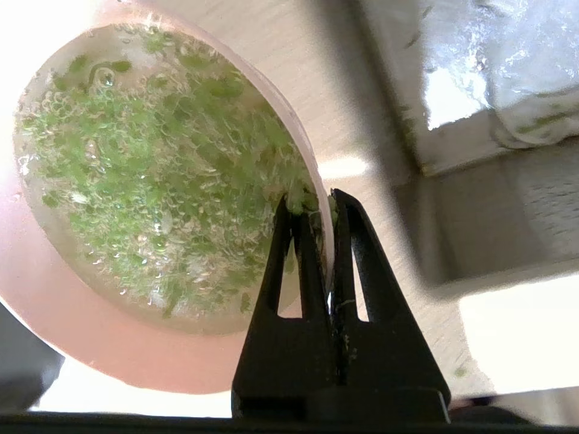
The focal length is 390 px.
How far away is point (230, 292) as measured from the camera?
0.156 meters

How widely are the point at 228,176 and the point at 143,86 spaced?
0.144 feet

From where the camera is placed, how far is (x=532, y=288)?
0.895 ft

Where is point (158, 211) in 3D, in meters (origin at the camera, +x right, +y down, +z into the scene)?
(-0.052, -0.002, 0.154)

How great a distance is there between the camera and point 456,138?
0.422 meters

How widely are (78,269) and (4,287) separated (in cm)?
2.8

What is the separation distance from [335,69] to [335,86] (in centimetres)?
1.1

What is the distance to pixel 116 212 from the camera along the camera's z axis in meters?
0.160

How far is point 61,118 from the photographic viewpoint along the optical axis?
150 millimetres

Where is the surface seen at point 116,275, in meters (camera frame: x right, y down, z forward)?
(-0.077, 0.026, 0.172)

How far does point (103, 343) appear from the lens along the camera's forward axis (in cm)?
16.9

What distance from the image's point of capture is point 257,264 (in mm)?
148

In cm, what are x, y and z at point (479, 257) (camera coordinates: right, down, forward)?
(15.0, 3.1, 30.7)

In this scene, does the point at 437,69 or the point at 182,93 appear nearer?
the point at 182,93

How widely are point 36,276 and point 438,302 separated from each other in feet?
0.856

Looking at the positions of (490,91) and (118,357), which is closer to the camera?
(118,357)

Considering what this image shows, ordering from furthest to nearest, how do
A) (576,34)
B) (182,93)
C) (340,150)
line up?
1. (576,34)
2. (340,150)
3. (182,93)

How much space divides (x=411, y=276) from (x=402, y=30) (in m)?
0.254

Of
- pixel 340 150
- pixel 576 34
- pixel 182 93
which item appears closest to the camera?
pixel 182 93

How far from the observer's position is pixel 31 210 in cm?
16.8

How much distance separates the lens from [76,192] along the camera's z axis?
6.36 inches

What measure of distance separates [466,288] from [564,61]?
24.9cm
